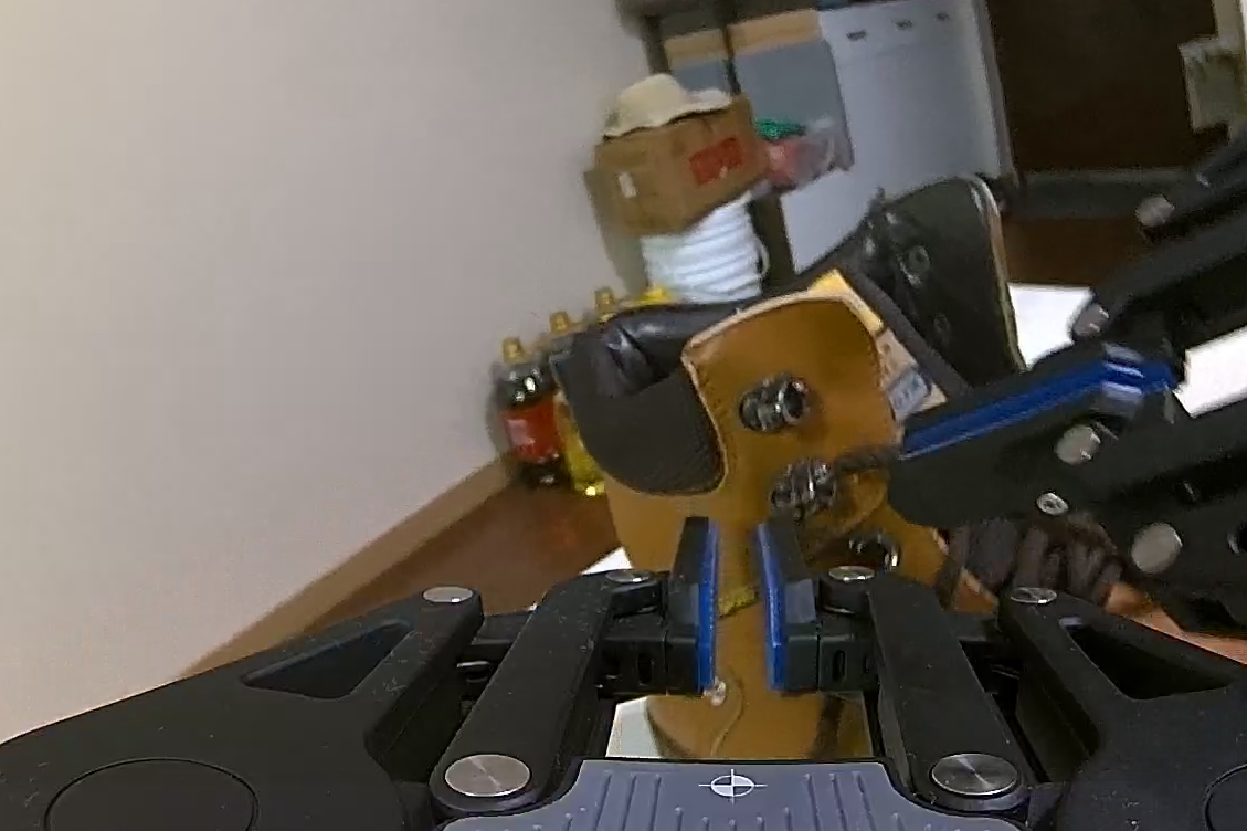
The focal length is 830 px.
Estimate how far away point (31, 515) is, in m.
1.16
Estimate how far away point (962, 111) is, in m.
3.37
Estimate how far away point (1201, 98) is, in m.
2.59
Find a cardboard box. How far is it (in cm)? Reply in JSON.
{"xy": [663, 177], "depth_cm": 215.5}
